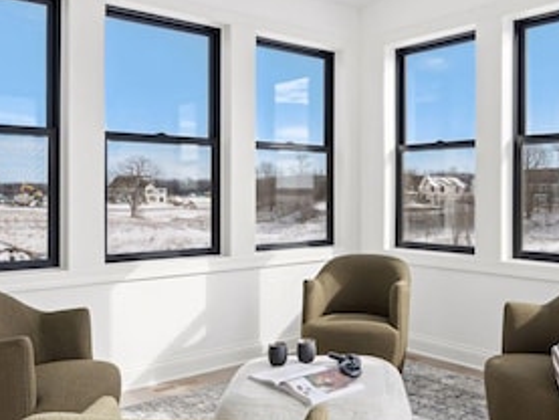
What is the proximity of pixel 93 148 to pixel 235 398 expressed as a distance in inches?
81.2

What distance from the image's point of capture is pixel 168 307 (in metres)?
4.43

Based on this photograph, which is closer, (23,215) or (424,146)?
(23,215)

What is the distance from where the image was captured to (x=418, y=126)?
517cm

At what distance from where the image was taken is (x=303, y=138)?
17.4 feet

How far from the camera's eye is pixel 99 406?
73.4 inches

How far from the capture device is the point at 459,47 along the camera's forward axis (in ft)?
15.9

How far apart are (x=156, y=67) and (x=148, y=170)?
72cm

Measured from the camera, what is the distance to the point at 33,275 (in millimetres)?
3872

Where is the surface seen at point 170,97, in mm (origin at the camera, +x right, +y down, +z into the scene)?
(-759, -798, 4575)

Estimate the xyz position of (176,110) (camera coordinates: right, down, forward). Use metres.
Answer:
(-0.72, -0.72, 4.60)

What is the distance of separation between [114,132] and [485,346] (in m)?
2.97

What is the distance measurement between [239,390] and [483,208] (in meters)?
2.50

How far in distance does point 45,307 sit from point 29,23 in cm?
172

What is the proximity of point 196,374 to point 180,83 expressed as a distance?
206cm

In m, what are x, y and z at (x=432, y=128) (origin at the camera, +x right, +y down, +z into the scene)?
(1.26, -0.67, 5.05)

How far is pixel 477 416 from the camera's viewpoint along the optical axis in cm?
351

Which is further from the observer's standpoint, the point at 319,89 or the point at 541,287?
the point at 319,89

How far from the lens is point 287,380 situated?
278 centimetres

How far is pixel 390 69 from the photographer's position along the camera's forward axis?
206 inches
